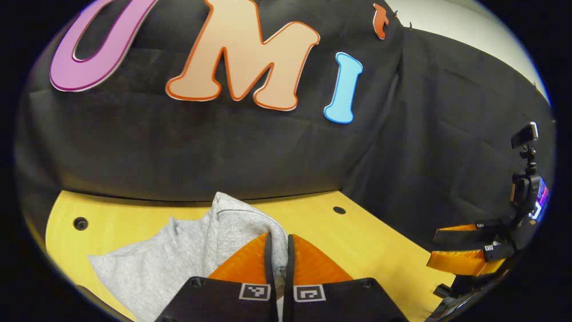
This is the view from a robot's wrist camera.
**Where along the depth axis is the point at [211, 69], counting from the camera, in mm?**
304 mm

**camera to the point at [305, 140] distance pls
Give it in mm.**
544 mm

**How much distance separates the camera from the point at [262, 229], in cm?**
14.7 cm

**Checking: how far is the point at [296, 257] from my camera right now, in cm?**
9.8 cm

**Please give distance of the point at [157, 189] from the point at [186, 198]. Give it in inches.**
3.3 in

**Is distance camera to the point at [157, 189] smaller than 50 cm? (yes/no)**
yes

